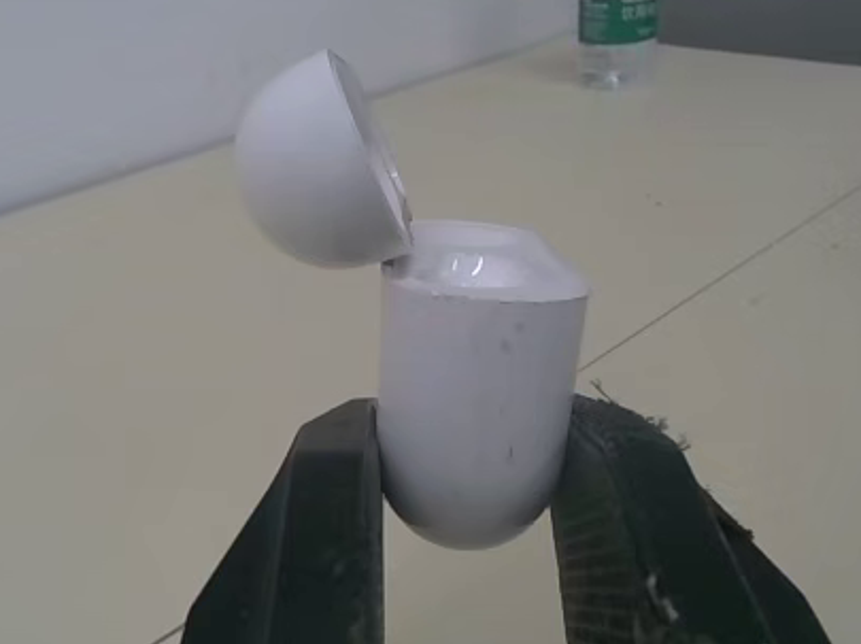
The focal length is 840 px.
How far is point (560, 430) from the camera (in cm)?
8.4
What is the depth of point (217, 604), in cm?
6.6
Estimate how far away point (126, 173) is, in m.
0.612
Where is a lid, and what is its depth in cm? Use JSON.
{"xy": [324, 194], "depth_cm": 7.6}
